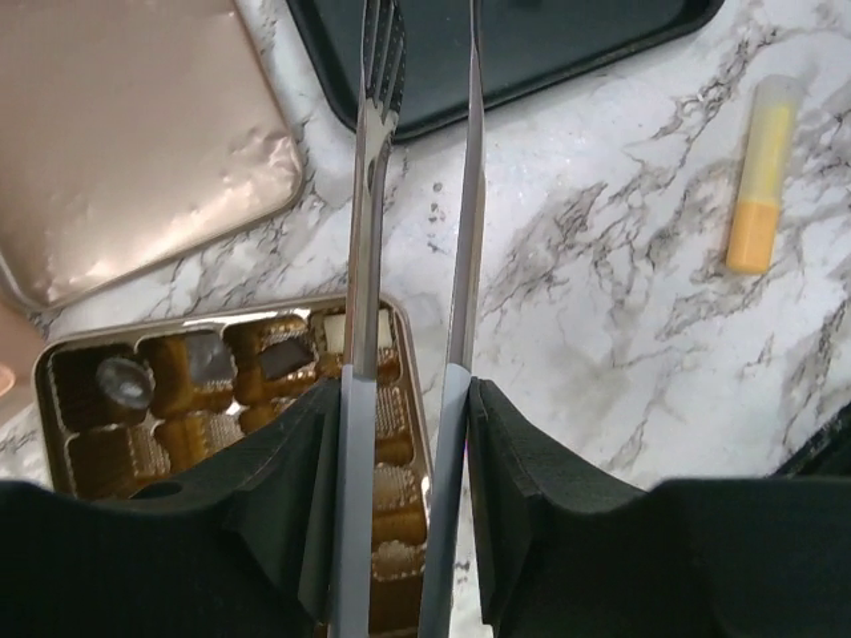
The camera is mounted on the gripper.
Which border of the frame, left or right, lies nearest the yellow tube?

right

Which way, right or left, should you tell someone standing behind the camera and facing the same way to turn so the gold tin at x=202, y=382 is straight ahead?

left

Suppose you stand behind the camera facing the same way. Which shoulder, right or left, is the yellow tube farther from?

left

